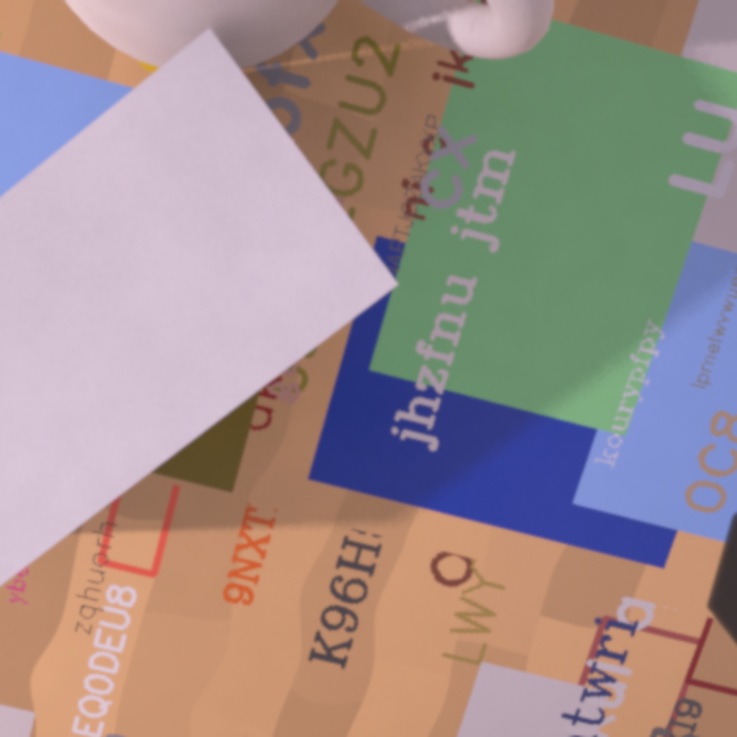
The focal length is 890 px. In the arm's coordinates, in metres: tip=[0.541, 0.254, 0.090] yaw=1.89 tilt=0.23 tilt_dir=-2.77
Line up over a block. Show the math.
Block: pixel (76, 332)
Where the gripper would land: (262, 374)
Gap right in the image ≈ -0.038 m
Gap up in the image ≈ 0.016 m
Image right, in the arm's axes = (cos(yaw), sin(yaw)) = (cos(1.89), sin(1.89)) = (-0.314, 0.949)
Image up, in the arm's axes = (-sin(yaw), cos(yaw)) = (-0.949, -0.314)
Move = gap right * image right + gap up * image up = -0.038 * (-0.314, 0.949) + 0.016 * (-0.949, -0.314) = (-0.003, -0.041) m
New position = tip + move = (0.541, 0.254) + (-0.003, -0.041) = (0.538, 0.213) m
Distance to move = sqrt((-0.003)^2 + (-0.041)^2) = 0.041 m
Lined up before the move (within 0.02 m)? 0.041 >= 0.02, so no
